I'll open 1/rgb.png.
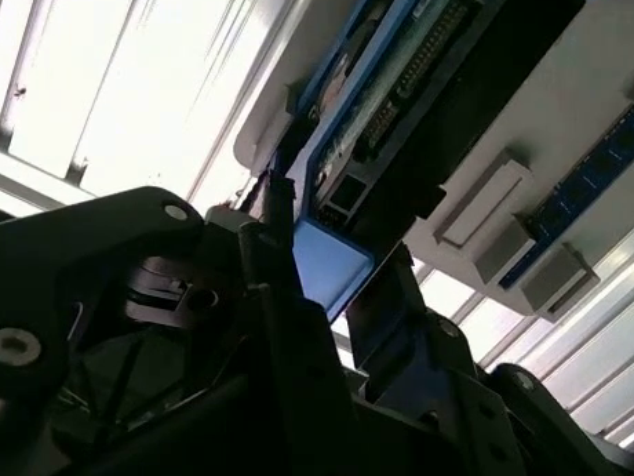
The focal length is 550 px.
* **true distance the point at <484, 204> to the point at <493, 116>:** 17.3 cm.
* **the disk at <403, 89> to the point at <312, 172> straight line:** 3.6 cm.
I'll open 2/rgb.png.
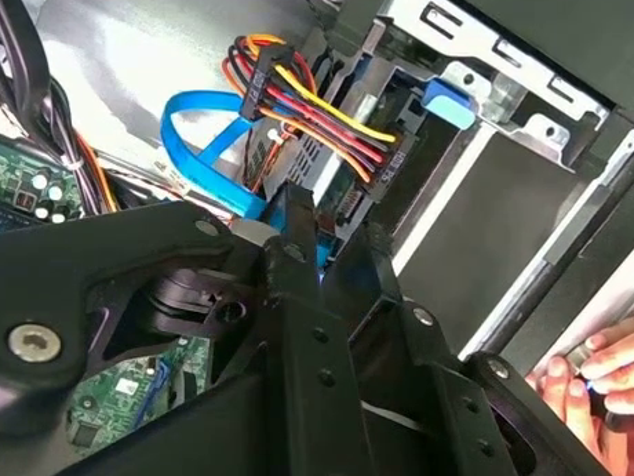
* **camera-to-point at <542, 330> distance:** 20.2 cm.
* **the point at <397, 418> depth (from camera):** 9.6 cm.
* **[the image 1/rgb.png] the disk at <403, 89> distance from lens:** 12.3 cm.
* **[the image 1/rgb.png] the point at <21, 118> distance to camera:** 27.7 cm.
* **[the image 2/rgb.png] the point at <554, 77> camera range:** 16.7 cm.
